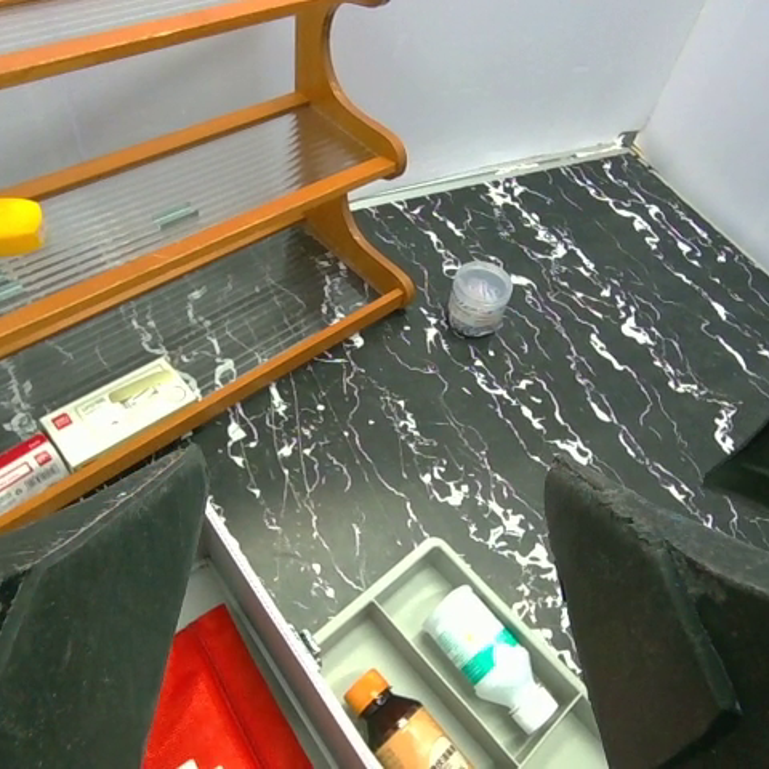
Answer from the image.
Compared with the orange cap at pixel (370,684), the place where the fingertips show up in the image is higher.
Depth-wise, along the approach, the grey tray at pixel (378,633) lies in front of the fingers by 3.0 in.
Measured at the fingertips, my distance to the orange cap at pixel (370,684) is 12.3 in.
